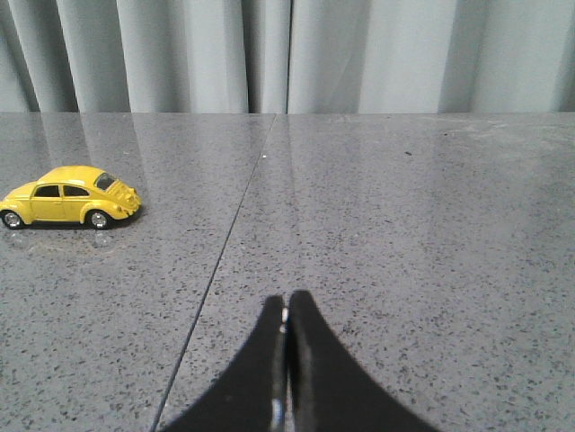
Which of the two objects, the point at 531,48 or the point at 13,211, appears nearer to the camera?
the point at 13,211

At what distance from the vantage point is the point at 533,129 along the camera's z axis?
0.583 metres

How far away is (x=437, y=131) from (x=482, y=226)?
0.270 metres

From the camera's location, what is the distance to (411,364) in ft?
0.698

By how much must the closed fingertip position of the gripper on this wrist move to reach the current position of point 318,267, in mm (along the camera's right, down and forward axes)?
(19, 9, 173)

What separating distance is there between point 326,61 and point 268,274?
45.0cm

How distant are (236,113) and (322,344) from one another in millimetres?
630

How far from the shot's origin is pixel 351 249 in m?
0.309

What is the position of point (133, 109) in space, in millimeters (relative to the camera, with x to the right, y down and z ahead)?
(-240, -152, 706)

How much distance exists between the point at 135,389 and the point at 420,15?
1.918ft

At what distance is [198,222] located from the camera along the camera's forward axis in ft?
1.158

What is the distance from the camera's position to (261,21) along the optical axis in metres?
0.627

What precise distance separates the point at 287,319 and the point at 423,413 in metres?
0.125

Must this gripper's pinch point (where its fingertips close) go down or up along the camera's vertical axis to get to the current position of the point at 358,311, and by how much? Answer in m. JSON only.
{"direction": "down", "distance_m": 0.028}

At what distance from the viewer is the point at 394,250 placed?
0.308m

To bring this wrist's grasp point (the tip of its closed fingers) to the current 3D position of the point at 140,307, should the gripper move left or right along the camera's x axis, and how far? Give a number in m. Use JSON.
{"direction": "left", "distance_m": 0.086}

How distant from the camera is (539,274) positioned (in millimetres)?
280

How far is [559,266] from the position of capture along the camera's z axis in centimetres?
28.7

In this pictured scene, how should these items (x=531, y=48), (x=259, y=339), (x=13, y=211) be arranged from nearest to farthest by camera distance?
1. (x=259, y=339)
2. (x=13, y=211)
3. (x=531, y=48)

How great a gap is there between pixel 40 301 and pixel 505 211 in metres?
0.340

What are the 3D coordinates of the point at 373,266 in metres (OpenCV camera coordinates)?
(0.058, 0.040, 0.290)

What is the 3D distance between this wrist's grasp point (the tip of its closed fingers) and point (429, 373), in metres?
0.121

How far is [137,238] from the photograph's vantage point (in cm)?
33.1

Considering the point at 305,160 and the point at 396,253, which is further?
the point at 305,160

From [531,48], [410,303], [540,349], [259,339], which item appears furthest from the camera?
[531,48]

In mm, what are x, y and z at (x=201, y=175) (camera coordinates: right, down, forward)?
(-84, -31, 449)
